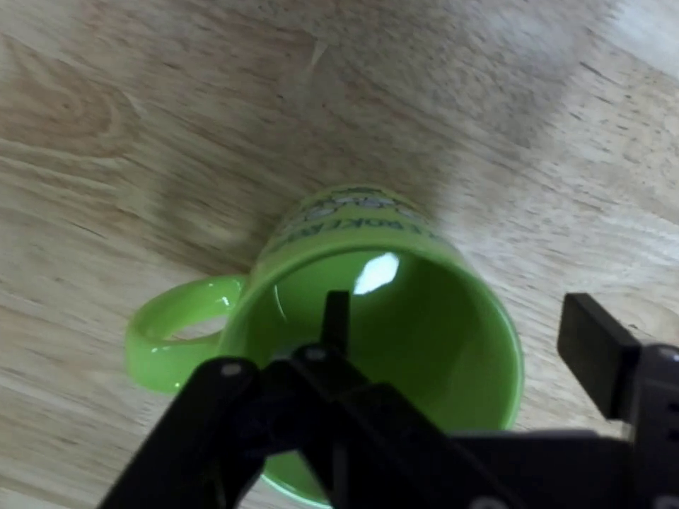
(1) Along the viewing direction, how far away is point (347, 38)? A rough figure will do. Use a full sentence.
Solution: Measured from the camera, point (347, 38) is 204 millimetres away.
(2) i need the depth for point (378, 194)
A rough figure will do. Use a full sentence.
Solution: The scene depth at point (378, 194) is 199 millimetres.
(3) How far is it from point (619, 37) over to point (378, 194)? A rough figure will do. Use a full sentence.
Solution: Point (619, 37) and point (378, 194) are 118 millimetres apart.
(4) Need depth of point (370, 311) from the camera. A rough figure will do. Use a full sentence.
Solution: Point (370, 311) is at a depth of 231 millimetres.
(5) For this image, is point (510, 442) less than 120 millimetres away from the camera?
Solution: Yes
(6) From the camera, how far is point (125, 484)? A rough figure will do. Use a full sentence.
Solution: Judging by eye, point (125, 484) is 84 millimetres from the camera.
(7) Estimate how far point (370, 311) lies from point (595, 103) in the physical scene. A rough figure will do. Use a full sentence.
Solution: The distance separating point (595, 103) and point (370, 311) is roughly 130 millimetres.
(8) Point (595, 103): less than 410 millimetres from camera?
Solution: Yes
